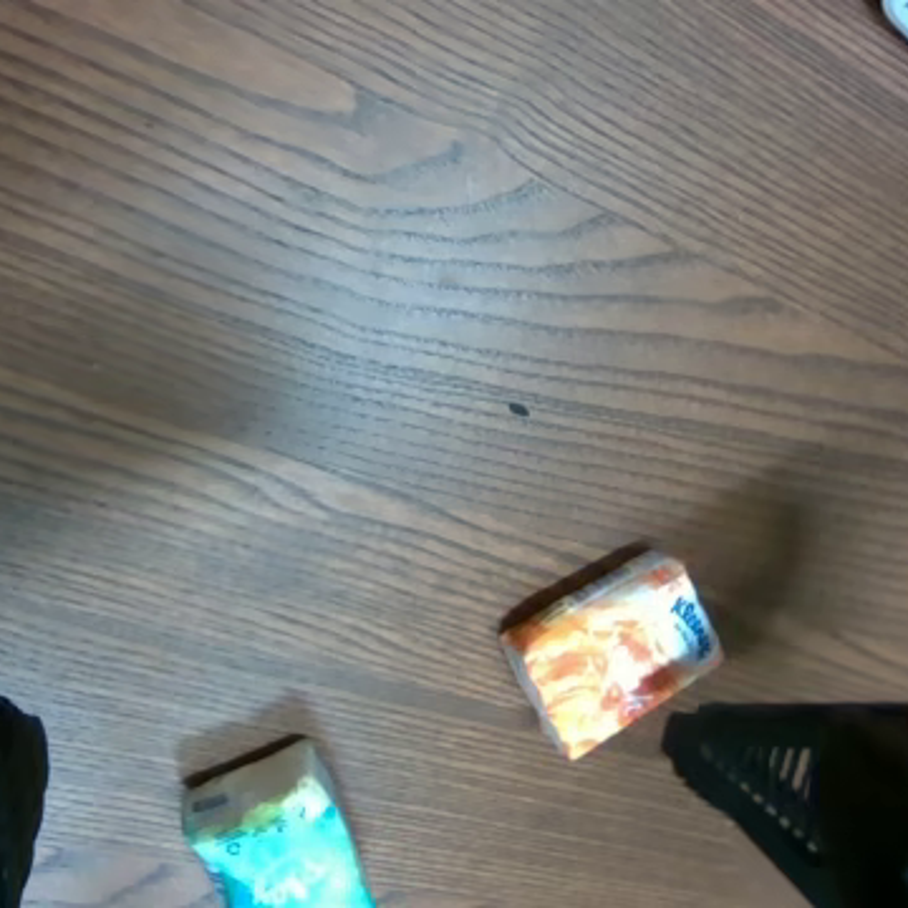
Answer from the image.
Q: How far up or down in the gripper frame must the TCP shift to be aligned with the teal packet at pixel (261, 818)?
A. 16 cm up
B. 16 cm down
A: B
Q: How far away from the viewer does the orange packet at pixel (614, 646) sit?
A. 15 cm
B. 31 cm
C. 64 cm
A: B
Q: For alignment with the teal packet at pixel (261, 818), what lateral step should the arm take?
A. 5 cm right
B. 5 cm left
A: B
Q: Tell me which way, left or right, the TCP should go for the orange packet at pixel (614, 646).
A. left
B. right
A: B
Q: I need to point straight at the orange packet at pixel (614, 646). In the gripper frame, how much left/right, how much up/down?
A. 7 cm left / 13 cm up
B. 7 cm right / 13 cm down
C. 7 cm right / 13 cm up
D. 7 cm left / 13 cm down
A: B
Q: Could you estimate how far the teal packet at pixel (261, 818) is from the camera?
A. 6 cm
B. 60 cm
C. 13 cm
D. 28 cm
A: D
